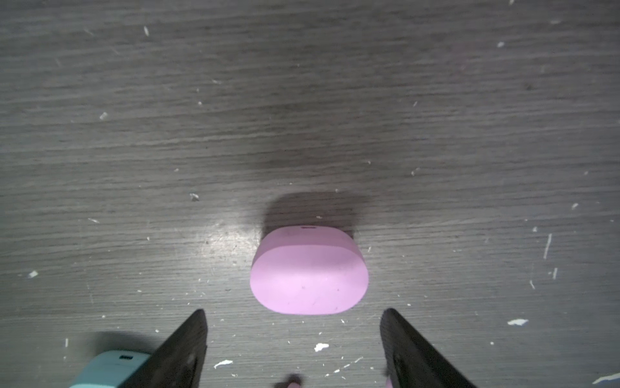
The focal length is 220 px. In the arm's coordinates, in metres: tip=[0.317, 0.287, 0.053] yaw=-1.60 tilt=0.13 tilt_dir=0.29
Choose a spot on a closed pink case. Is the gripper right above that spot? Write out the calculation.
Closed pink case: at (309, 272)
Where the gripper would land: (301, 296)
Error right in the image: about 0.004 m
Error up in the image: about 0.012 m
Image right, in the arm's axes = (cos(yaw), sin(yaw)) = (cos(-1.60), sin(-1.60)) = (-0.029, -1.000)
Image up, in the arm's axes = (-sin(yaw), cos(yaw)) = (1.000, -0.029)
Move = error right * image right + error up * image up = 0.004 * (-0.029, -1.000) + 0.012 * (1.000, -0.029) = (0.012, -0.004) m
Goal = tip + move = (0.317, 0.287) + (0.012, -0.004) = (0.329, 0.283) m
Length of the move = sqrt(0.012^2 + (-0.004)^2) = 0.013 m
Lined up (within 0.02 m)? 0.013 < 0.02, so yes
